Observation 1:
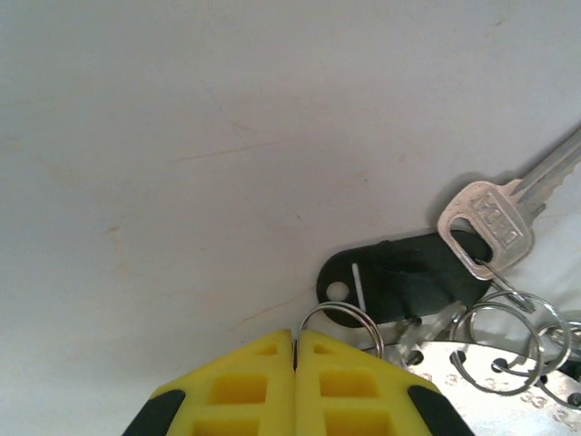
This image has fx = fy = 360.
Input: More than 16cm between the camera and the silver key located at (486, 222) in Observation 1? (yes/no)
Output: no
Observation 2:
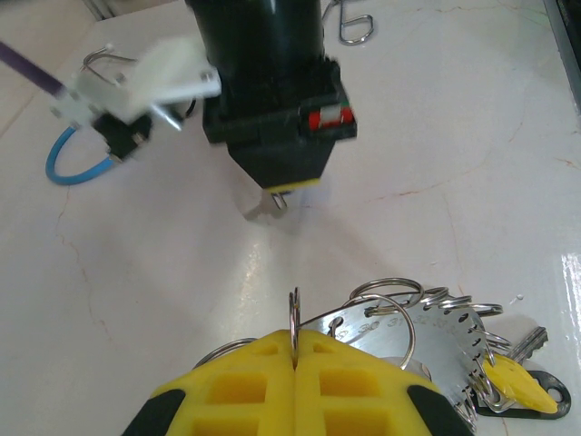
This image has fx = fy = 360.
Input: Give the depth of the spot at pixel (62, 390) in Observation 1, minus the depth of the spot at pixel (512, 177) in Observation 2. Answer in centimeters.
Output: -13.7cm
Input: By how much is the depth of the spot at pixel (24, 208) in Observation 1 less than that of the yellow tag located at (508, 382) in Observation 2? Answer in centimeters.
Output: 6.4cm
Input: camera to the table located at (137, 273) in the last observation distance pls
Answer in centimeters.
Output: 30.1cm
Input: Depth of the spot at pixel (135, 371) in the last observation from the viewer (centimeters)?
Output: 25.2cm
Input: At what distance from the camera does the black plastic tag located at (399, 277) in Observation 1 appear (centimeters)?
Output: 9.7cm
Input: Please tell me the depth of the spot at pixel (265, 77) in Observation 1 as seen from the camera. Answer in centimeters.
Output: 9.4cm
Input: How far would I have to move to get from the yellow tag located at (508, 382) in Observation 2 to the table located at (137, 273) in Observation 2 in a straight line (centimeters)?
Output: 27.1cm
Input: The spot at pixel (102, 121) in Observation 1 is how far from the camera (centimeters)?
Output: 9.7cm
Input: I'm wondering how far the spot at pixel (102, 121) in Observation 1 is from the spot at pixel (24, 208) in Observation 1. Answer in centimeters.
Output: 3.4cm
